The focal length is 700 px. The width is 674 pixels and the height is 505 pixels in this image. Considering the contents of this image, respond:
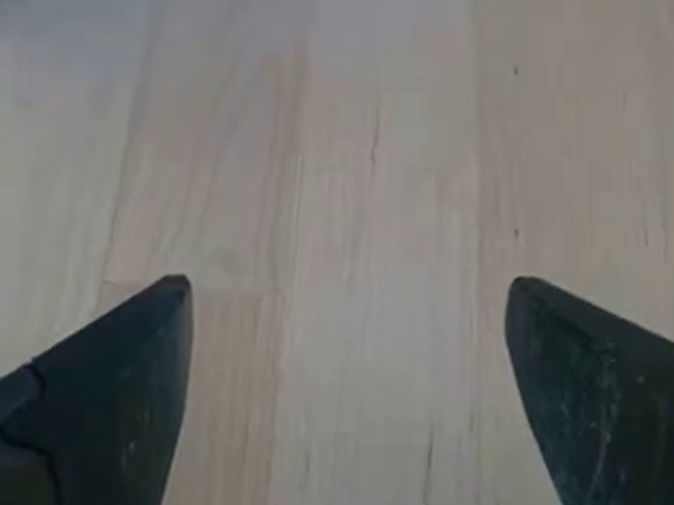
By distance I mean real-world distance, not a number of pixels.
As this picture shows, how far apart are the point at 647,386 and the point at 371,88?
13.2cm

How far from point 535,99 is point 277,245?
3.20 inches

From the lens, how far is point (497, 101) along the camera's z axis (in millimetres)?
189

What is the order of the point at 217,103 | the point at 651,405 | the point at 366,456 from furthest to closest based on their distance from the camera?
1. the point at 217,103
2. the point at 366,456
3. the point at 651,405

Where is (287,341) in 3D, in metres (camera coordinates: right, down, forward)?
(-0.012, 0.021, 0.170)

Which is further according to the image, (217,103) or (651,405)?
(217,103)

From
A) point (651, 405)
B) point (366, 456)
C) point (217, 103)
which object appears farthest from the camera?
point (217, 103)

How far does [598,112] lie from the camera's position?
189mm

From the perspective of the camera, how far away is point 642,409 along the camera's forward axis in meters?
0.07

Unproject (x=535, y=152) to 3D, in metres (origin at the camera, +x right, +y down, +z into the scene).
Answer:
(0.052, -0.027, 0.186)

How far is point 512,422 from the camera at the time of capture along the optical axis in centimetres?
16.7

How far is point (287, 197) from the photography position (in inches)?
7.07

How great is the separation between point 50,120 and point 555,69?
5.52 inches

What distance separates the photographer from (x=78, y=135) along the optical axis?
183 mm

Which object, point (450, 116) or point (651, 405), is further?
point (450, 116)

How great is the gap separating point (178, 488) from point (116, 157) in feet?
0.28

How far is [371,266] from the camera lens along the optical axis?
0.18 metres

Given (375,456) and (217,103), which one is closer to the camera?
(375,456)

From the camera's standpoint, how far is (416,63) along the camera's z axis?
0.629 ft

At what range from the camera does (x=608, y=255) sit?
0.586 ft

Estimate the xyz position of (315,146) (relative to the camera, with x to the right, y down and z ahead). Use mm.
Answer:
(-6, -29, 184)

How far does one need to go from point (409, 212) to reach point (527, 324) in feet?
0.27

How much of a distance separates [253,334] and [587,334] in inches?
3.88
